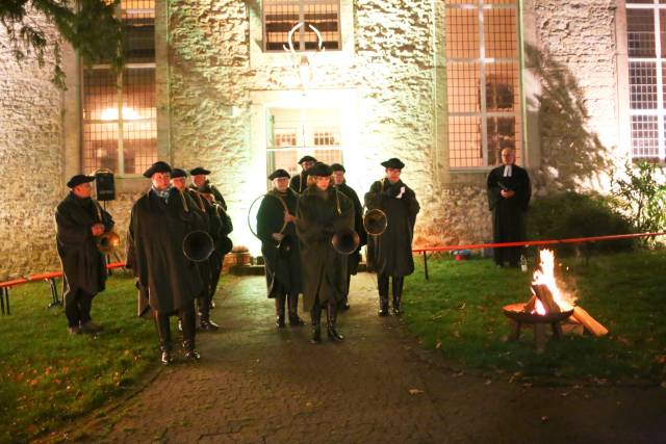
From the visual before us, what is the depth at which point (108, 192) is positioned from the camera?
12398mm

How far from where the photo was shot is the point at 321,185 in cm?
676

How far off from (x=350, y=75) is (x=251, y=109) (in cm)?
204

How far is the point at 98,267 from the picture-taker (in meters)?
7.35

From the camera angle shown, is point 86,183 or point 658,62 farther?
point 658,62

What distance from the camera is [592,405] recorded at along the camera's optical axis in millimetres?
4660

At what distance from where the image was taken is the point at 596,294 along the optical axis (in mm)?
8359

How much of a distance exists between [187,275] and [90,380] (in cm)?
122

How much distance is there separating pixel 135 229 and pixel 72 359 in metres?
1.50

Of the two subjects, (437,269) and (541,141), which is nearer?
(437,269)

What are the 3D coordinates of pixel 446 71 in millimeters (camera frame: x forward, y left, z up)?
(13227, -2303, 3050)

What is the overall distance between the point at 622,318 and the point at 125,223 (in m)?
9.41

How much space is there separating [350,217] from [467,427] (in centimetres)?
294

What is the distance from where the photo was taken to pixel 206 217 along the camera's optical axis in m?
6.32

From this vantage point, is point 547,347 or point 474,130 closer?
point 547,347

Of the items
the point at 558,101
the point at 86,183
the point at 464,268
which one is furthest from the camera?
the point at 558,101

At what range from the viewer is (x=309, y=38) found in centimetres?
1299

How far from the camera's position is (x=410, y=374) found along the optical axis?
5.55m

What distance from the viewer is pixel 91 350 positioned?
664 centimetres

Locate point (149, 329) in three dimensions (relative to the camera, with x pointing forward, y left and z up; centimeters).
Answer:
(754, 212, -123)

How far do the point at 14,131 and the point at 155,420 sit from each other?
10.0m

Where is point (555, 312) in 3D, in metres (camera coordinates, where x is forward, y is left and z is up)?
(5.82, -1.98, -0.81)

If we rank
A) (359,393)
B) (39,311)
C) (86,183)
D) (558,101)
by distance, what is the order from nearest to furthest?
(359,393) < (86,183) < (39,311) < (558,101)
